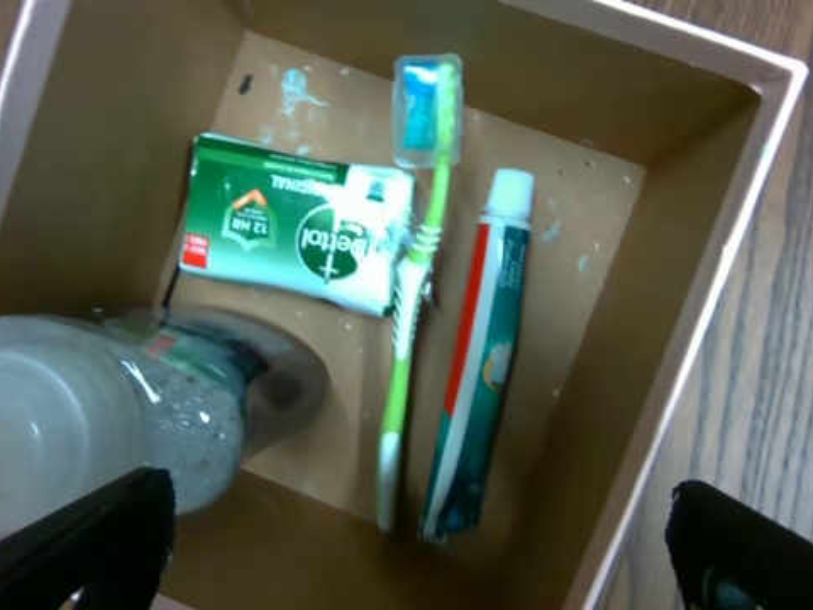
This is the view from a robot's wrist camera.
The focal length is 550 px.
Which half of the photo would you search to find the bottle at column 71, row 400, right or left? left
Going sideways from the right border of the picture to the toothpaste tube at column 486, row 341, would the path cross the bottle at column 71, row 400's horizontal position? no
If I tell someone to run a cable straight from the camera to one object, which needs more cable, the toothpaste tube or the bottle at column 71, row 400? the toothpaste tube
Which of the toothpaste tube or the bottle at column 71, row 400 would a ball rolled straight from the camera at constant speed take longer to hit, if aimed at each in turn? the toothpaste tube
